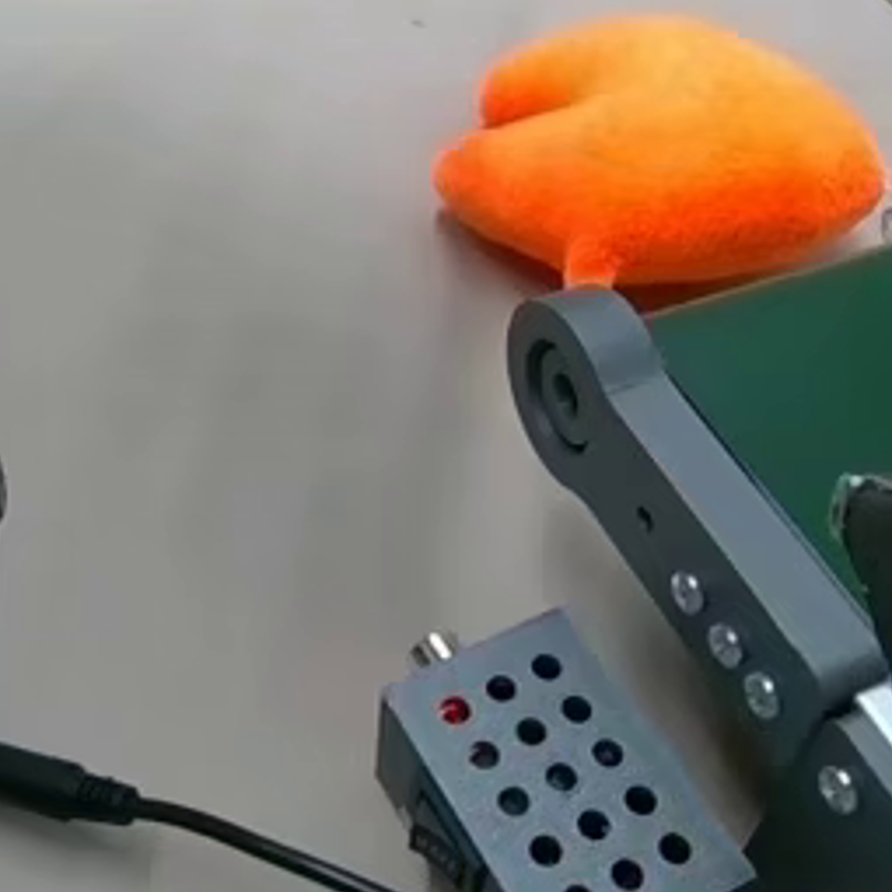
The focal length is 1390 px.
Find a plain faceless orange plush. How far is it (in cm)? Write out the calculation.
Location: (669, 152)
Edge pixels: (445, 150), (879, 150)
Apparent size = 879 - 445 = 434 px
True size ≈ 10.3 cm
Depth = focal length * true size / apparent size = 1390 * 10.3 / 434 = 33.0 cm
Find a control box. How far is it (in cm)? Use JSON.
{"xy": [575, 802], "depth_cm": 22.5}
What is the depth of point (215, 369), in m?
0.322
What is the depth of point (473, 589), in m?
0.284
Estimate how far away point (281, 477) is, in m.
0.302
